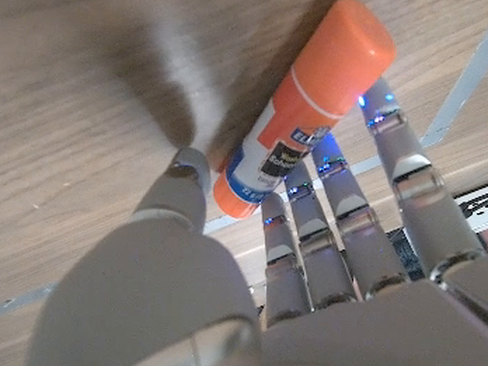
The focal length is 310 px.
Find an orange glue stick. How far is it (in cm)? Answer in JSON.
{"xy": [302, 104], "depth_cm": 11.5}
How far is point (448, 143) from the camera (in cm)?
24.9
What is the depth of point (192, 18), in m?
0.096
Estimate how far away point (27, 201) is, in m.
0.143
